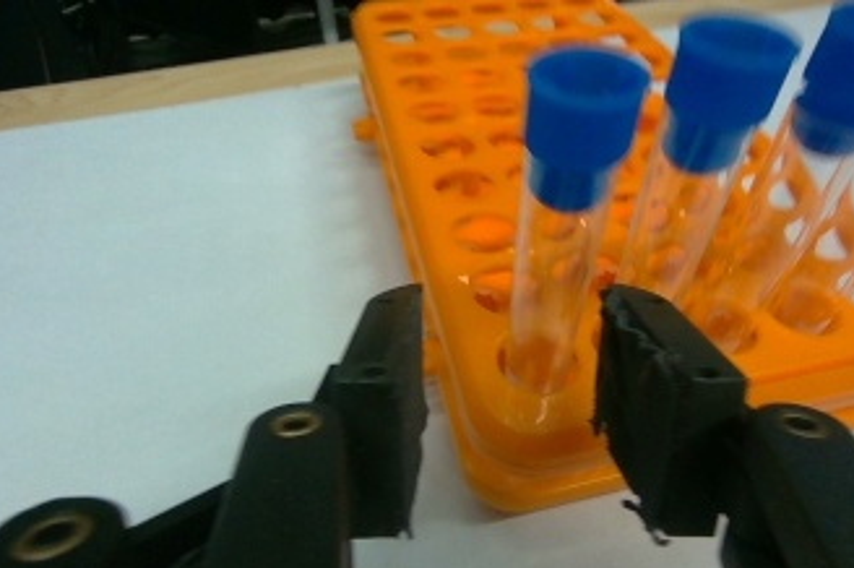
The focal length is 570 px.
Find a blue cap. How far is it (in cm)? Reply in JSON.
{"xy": [587, 110], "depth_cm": 7.1}
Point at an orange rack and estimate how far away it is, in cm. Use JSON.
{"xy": [790, 366], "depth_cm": 12.6}
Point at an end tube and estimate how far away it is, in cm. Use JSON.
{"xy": [566, 248], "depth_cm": 9.2}
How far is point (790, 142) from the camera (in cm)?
9.6
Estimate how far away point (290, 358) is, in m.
0.187
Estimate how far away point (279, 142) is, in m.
0.275
